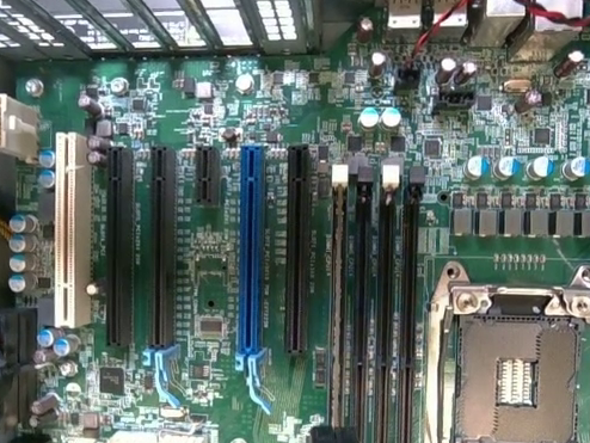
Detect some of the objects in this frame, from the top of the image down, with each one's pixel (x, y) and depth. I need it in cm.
- cylindrical capacitor: [364, 31], 19.6 cm
- cylindrical capacitor: [378, 59], 19.4 cm
- cylindrical capacitor: [570, 63], 18.9 cm
- cylindrical capacitor: [447, 67], 19.2 cm
- cylindrical capacitor: [530, 99], 19.0 cm
- cylindrical capacitor: [90, 105], 20.8 cm
- cylindrical capacitor: [391, 117], 19.8 cm
- cylindrical capacitor: [369, 117], 19.9 cm
- black PCIe slot: [299, 157], 20.2 cm
- black PCIe slot: [163, 159], 20.6 cm
- cylindrical capacitor: [540, 167], 19.3 cm
- cylindrical capacitor: [504, 168], 19.5 cm
- white PCI slot: [73, 173], 20.5 cm
- black PCIe slot: [120, 211], 20.9 cm
- cylindrical capacitor: [19, 222], 21.4 cm
- cylindrical capacitor: [18, 242], 21.3 cm
- cylindrical capacitor: [19, 263], 21.4 cm
- cylindrical capacitor: [24, 282], 21.5 cm

